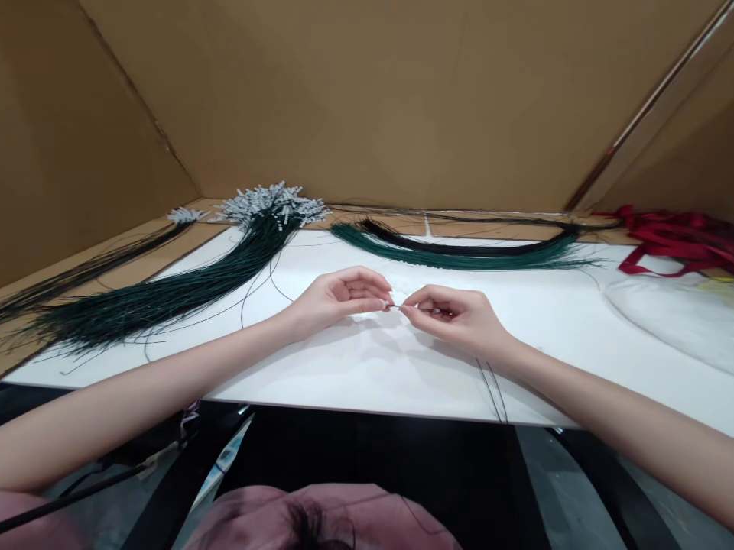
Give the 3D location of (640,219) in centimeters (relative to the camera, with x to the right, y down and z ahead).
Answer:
(60.5, -16.4, 51.3)

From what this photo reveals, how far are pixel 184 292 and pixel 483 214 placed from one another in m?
0.628

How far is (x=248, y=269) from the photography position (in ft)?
1.258

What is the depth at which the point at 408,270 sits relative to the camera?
1.285ft

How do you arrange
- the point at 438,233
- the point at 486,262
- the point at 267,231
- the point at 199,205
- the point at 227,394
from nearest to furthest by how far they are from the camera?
the point at 227,394 < the point at 486,262 < the point at 267,231 < the point at 438,233 < the point at 199,205

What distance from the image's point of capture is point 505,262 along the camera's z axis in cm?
41.3

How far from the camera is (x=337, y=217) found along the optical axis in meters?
0.554

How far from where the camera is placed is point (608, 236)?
0.487 metres

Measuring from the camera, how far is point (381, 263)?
40.8cm

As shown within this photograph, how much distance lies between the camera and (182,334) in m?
0.296

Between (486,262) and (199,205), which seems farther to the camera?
(199,205)

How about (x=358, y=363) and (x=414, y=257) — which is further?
(x=414, y=257)

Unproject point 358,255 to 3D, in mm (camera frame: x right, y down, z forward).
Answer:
(-14, -47, 430)

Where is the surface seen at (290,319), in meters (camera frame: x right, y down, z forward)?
(-0.072, 0.055, 0.230)

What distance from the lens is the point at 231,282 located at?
0.355m

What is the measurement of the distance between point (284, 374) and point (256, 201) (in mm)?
460

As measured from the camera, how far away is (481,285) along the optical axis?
14.13 inches

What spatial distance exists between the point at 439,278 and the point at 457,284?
30 millimetres

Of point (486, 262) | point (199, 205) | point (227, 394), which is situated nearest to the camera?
point (227, 394)

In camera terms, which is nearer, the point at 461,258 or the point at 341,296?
the point at 341,296

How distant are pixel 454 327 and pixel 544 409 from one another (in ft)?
0.426

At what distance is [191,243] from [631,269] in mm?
793

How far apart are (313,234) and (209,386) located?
1.246 feet
